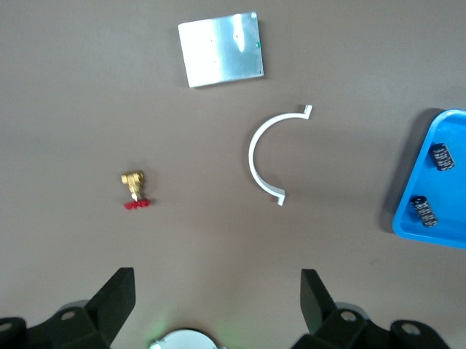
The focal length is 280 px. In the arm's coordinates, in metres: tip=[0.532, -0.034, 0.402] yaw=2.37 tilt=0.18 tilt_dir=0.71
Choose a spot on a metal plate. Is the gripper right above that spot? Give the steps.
Metal plate: at (222, 52)
Spot straight below the gripper: (232, 154)
Gap right in the picture ≈ -0.012 m
Gap up in the picture ≈ 0.181 m
Picture right, in the arm's axes = (cos(yaw), sin(yaw)) = (cos(2.37), sin(2.37)) = (-0.717, 0.697)
Picture up, in the arm's axes = (-sin(yaw), cos(yaw)) = (-0.697, -0.717)
Move = gap right × picture right + gap up × picture up = -0.012 × (-0.717, 0.697) + 0.181 × (-0.697, -0.717) = (-0.118, -0.138) m
Target = tip + move = (0.532, -0.034) + (-0.118, -0.138) = (0.414, -0.172) m
Length of the move = √((-0.118)² + (-0.138)²) = 0.182 m
Lined up (within 0.02 m)? 0.182 ≥ 0.02, so no
